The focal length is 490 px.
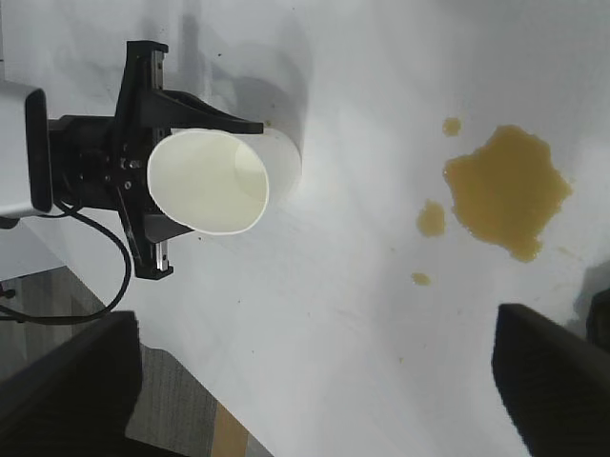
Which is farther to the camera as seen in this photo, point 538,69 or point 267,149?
point 267,149

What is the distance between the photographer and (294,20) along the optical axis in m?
0.31

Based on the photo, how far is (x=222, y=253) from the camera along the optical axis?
39.1cm

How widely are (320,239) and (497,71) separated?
0.15 m

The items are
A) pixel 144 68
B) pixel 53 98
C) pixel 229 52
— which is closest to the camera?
pixel 144 68

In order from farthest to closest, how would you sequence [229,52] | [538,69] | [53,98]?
[53,98] → [229,52] → [538,69]

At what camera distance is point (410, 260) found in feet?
0.93

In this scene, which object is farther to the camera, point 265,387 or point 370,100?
point 265,387

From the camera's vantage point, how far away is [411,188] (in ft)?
0.90

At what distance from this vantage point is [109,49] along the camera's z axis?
0.45 meters

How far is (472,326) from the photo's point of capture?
264mm

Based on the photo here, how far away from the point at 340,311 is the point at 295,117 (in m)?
0.13

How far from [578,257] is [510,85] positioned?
0.09 m

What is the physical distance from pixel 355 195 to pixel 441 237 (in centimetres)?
6.0

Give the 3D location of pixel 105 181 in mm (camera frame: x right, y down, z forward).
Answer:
(-119, -21, 288)

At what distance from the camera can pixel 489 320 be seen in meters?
0.26

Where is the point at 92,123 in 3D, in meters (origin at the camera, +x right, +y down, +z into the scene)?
(-0.127, -0.056, 0.291)

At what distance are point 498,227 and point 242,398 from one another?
0.26 metres

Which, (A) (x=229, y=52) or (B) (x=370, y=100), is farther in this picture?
(A) (x=229, y=52)

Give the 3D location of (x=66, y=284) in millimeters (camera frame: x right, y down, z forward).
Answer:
(-1105, 304, 2254)

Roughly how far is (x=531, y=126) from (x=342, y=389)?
20.7cm

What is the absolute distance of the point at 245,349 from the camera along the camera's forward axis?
0.39m

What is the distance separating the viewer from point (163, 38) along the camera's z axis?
0.39m
